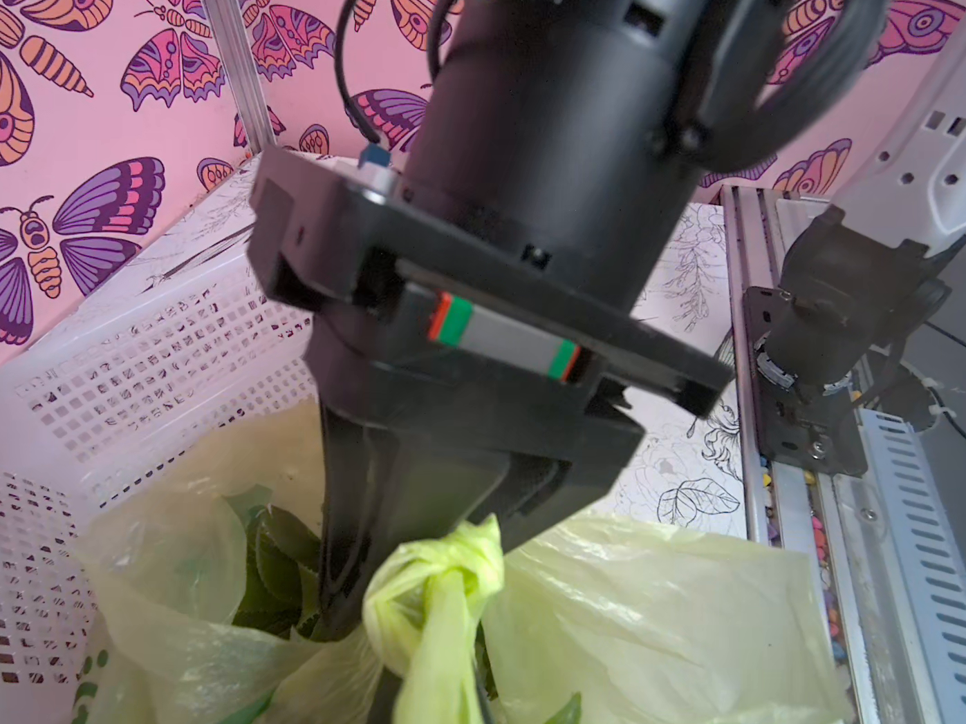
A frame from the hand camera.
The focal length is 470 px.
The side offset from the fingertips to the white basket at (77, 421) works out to twenty-eight centimetres to the left.
